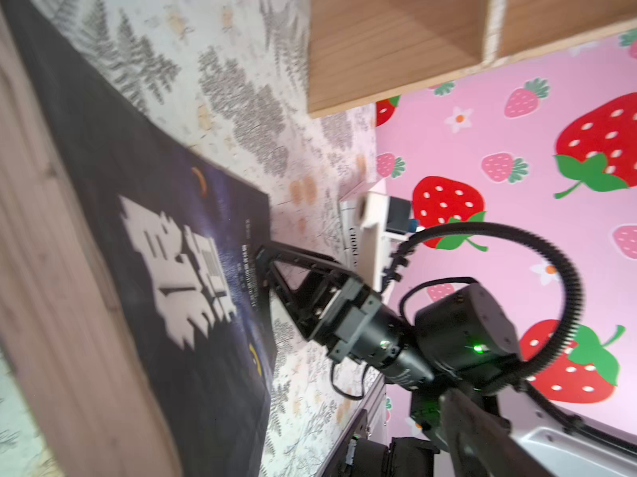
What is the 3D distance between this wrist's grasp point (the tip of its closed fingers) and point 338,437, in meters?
0.423

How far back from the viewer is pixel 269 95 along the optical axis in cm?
29.5

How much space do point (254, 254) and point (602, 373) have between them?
2.458 feet

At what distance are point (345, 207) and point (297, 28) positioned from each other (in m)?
0.241

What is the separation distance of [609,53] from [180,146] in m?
0.860

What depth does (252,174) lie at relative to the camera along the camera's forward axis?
0.263 metres

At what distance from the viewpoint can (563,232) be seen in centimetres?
58.8

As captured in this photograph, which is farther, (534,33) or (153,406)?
(534,33)

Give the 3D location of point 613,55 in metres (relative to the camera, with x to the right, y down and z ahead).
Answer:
(0.610, -0.353, 0.583)

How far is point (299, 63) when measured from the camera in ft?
1.181

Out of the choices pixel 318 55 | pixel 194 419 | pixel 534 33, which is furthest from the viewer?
pixel 318 55

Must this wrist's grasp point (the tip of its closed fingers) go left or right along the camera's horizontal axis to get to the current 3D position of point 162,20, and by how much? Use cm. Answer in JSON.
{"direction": "left", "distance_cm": 10.4}

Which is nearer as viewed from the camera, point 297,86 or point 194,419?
point 194,419

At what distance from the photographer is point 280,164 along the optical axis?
30.9cm

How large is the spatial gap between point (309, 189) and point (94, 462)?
0.330 metres

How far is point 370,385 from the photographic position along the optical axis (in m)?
0.604

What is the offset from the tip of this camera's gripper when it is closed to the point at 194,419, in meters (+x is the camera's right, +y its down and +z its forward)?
(-0.049, 0.015, 0.014)

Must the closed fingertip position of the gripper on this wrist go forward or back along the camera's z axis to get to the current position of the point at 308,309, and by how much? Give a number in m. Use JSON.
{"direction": "forward", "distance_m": 0.124}

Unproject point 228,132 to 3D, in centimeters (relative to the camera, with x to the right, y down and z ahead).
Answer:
(-8.0, -8.7, 23.7)

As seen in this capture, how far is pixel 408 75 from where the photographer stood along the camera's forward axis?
31.3cm

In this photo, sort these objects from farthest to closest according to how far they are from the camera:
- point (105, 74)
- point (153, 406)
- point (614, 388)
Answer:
point (614, 388) > point (105, 74) > point (153, 406)

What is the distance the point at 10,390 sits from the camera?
11.1 cm

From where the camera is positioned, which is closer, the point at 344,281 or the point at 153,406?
the point at 153,406

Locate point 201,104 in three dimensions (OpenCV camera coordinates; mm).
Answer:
(-92, -98, 212)

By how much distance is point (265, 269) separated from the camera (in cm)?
23.3

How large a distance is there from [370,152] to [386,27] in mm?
343

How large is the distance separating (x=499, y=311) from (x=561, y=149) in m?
0.583
